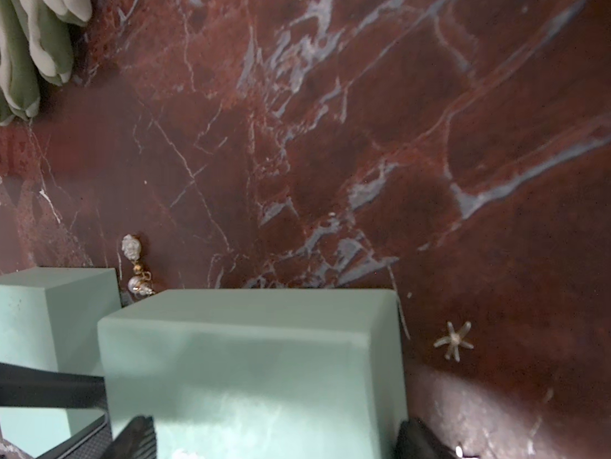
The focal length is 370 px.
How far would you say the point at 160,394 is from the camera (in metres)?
0.112

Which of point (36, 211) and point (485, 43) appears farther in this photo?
point (36, 211)

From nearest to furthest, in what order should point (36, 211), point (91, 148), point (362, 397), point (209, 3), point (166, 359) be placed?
point (362, 397), point (166, 359), point (209, 3), point (91, 148), point (36, 211)

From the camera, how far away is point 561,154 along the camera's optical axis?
0.093 m

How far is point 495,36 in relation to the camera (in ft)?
0.312

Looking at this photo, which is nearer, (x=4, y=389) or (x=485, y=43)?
(x=485, y=43)

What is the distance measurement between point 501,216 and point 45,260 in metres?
0.254

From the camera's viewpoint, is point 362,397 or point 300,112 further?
point 300,112

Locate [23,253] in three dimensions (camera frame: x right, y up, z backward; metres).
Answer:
(-0.198, -0.015, -0.244)

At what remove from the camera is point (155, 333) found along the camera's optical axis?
0.362ft

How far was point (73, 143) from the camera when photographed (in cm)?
19.3

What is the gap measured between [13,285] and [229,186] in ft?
0.437

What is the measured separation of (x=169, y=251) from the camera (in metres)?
0.167

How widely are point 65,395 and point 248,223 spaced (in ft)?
0.290

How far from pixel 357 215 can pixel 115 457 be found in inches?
3.39

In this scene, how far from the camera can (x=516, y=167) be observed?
0.098m

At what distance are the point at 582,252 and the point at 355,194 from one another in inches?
2.25

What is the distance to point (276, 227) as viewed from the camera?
136 mm

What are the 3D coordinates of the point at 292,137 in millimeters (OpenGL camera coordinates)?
(-5, 29, -127)

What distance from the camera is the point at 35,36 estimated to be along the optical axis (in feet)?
0.519

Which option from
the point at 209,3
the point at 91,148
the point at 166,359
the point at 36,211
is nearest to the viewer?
the point at 166,359

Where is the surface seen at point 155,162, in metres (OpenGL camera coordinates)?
(-0.068, 0.028, -0.162)

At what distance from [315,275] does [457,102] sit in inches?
2.59
